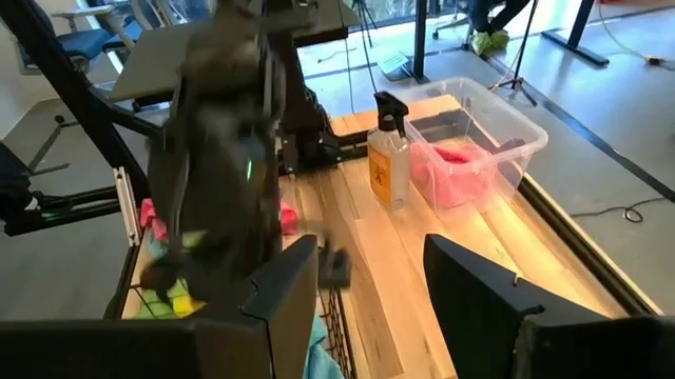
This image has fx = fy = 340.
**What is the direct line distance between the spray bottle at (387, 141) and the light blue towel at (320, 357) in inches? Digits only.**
13.3

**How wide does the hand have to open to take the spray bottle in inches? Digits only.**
2.9

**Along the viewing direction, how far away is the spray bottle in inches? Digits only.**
22.3

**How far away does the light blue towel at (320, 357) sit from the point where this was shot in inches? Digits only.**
16.4

